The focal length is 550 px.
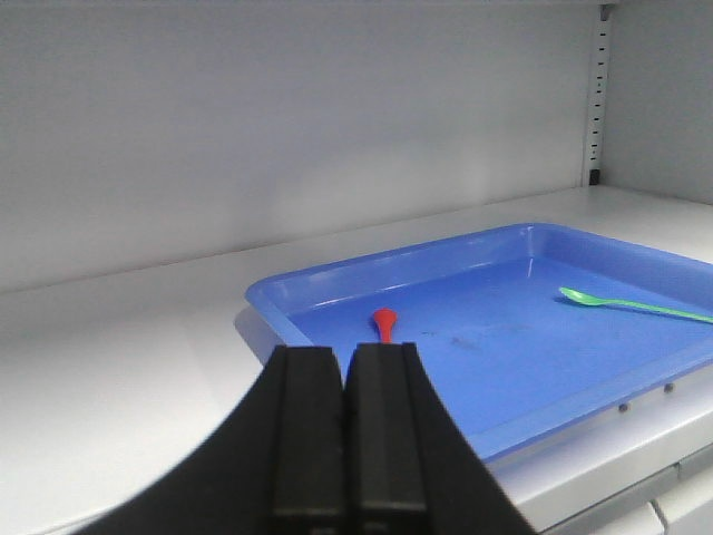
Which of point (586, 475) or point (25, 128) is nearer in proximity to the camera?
point (586, 475)

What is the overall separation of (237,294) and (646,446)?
336mm

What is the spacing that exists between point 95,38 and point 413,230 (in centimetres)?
39.5

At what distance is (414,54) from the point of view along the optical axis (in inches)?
26.46

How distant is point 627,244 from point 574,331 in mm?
137

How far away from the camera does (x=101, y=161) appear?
0.55 meters

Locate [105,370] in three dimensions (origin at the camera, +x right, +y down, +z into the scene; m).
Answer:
(-0.167, 0.090, 0.387)

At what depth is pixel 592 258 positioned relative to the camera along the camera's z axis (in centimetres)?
50.2

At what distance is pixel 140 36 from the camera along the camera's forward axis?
53.8cm

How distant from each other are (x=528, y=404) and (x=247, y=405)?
26.4 cm

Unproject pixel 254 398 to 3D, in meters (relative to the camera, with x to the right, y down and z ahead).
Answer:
(-0.015, 0.026, 0.093)

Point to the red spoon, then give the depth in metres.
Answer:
(384, 323), 0.408 metres

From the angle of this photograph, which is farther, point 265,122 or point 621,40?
point 621,40

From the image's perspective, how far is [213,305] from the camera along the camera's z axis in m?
0.48

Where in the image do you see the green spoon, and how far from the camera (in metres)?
(635, 304), 0.421 metres

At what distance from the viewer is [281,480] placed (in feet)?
0.25

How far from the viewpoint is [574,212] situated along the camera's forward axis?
714mm

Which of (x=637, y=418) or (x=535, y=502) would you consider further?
(x=637, y=418)

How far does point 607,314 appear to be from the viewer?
418 millimetres
